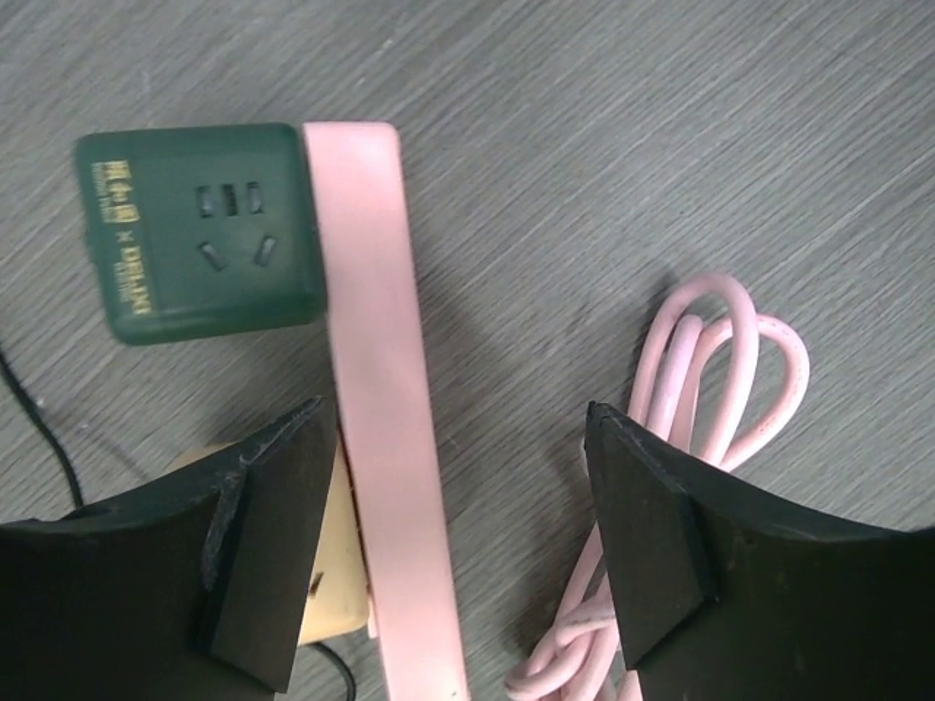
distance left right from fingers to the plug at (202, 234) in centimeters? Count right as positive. -6.7
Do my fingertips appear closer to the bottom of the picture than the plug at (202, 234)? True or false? true
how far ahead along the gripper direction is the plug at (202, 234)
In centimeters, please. 3.6
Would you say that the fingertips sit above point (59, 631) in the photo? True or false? true
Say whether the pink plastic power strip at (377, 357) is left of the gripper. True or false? true
